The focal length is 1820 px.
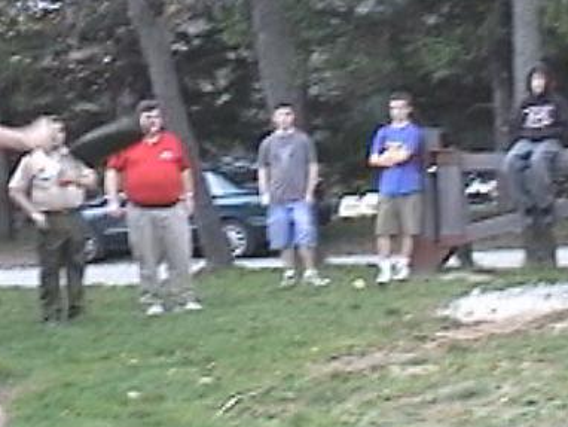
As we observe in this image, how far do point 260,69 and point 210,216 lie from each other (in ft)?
7.12

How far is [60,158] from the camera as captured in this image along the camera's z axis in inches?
532

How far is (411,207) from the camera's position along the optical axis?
627 inches

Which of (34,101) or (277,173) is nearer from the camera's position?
(277,173)

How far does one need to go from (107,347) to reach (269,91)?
36.3 ft

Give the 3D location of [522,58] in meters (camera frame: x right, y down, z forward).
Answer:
(2.93, -1.90, 22.47)

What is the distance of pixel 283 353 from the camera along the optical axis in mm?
11067

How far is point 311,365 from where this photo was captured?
10532 mm

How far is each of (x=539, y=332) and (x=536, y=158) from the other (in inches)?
187

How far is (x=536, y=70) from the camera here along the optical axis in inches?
618

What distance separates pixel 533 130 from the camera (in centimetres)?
1561

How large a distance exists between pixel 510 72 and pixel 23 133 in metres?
24.7

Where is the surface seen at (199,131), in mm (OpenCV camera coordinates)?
(-1518, -1478, 32893)

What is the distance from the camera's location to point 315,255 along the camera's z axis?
16902 millimetres

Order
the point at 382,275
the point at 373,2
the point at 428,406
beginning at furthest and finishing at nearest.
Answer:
the point at 373,2, the point at 382,275, the point at 428,406

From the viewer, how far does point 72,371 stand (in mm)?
10945

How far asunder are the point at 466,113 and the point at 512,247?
6475mm

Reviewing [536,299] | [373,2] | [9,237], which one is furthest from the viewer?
[9,237]

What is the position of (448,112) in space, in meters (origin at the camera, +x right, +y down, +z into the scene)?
(2.85, -1.75, 31.72)

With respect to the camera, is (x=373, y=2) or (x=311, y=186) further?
(x=373, y=2)

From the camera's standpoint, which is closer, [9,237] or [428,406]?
[428,406]

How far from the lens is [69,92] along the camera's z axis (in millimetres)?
32461

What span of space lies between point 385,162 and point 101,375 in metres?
5.59
